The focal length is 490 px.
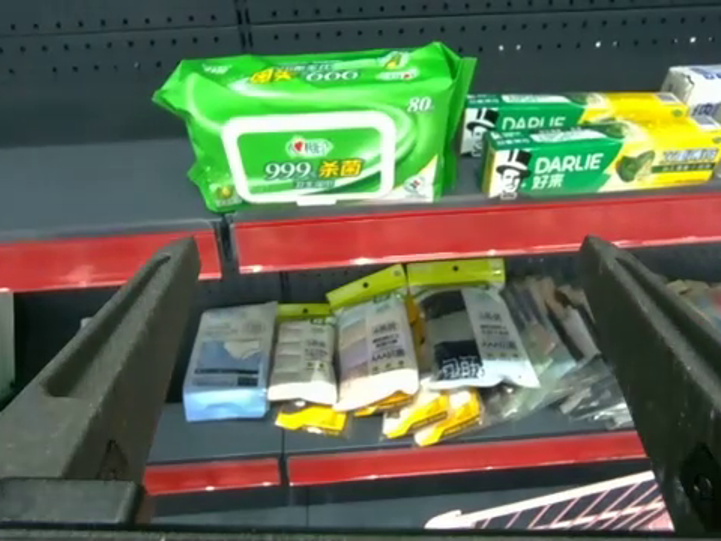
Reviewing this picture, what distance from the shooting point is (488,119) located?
1.381 feet

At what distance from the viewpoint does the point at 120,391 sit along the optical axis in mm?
86

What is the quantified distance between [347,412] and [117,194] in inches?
17.95

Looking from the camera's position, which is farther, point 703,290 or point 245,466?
point 703,290

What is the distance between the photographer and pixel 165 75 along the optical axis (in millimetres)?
578

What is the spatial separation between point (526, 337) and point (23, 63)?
2.527 feet

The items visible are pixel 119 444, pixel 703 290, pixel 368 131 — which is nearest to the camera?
pixel 119 444

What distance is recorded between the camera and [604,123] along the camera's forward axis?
41.1 cm

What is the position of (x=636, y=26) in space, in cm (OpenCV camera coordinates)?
(33.3, -29.5, 60.6)

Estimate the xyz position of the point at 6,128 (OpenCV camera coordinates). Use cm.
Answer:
(-36.2, -14.6, 50.0)

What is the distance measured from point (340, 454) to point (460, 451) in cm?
17.4

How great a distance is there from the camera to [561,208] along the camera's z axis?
1.329ft

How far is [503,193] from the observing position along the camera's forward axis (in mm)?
395

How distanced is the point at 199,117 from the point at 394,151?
130 mm

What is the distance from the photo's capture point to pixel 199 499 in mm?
742

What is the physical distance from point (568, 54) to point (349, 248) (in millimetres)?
430

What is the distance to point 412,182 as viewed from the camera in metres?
0.37

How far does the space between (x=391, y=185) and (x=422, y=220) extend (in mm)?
44

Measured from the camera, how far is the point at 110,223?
380 mm

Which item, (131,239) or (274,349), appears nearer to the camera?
(131,239)

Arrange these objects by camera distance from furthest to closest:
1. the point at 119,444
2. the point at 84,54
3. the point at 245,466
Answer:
the point at 245,466, the point at 84,54, the point at 119,444

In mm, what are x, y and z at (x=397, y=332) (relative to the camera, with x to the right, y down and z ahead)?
(55, 92, 742)

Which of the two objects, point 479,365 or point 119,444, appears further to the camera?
point 479,365
